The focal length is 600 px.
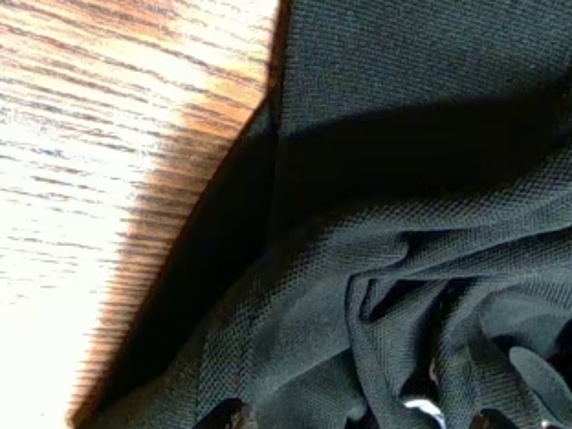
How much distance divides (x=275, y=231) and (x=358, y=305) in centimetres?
2.8

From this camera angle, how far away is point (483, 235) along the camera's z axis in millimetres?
138

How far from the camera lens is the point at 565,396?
0.629ft

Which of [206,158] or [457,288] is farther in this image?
[457,288]

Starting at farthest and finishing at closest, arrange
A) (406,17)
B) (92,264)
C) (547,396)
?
(547,396) > (92,264) > (406,17)

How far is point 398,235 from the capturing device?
140 mm

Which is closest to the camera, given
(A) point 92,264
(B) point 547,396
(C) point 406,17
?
(C) point 406,17

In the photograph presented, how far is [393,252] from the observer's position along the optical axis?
139 mm

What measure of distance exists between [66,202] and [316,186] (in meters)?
0.055

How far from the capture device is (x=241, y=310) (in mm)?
133

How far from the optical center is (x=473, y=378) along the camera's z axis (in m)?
0.166

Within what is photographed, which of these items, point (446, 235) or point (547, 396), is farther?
point (547, 396)

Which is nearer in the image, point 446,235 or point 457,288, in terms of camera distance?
point 446,235

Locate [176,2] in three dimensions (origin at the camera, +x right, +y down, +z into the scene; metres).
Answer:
(-0.020, -0.040, 0.116)

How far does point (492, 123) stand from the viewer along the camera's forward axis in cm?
13.5

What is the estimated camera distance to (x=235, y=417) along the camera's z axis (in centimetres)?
8.7

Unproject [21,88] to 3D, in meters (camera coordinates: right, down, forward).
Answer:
(-0.049, -0.023, 0.119)

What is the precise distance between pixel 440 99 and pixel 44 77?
81 millimetres

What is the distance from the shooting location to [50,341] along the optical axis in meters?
0.157

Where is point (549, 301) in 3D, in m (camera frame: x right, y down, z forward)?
(0.079, 0.026, 0.171)

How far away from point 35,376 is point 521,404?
0.133 metres

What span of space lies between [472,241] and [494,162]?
0.020 meters

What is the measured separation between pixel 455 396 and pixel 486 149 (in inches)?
2.84
